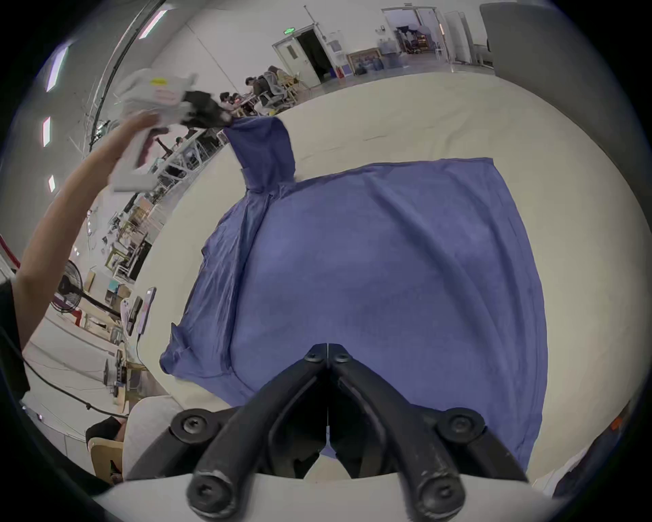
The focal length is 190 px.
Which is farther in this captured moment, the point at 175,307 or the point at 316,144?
the point at 316,144

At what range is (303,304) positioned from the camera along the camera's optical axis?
225mm

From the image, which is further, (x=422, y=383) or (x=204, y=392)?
(x=204, y=392)

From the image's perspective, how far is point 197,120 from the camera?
22.3 centimetres

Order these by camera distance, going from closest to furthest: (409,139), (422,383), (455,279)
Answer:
(422,383) → (455,279) → (409,139)

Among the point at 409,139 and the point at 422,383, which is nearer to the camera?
the point at 422,383

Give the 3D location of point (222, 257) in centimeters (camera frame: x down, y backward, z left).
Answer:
(-0.8, -34.7, 20.5)

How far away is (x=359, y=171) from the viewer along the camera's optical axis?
1.025ft

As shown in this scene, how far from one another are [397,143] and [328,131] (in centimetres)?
24.9

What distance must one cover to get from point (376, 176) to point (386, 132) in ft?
0.572

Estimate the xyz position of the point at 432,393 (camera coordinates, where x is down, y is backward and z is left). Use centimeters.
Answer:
(11.7, -12.7, -9.4)

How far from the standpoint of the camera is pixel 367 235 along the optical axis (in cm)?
23.9

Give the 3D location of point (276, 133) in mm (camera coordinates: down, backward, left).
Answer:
(-254, -323, 98)

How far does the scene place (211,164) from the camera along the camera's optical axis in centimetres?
96.9

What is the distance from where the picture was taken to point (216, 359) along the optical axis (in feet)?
0.741

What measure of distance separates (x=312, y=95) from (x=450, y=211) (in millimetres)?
5199

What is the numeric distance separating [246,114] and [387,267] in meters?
5.246

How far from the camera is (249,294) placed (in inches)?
10.48

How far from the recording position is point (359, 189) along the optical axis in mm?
288

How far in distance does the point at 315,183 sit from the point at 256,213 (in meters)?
0.129

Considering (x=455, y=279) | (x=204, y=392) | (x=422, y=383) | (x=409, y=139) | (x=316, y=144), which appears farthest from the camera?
(x=316, y=144)

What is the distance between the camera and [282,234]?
1.004ft

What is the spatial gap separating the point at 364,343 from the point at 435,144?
355 mm
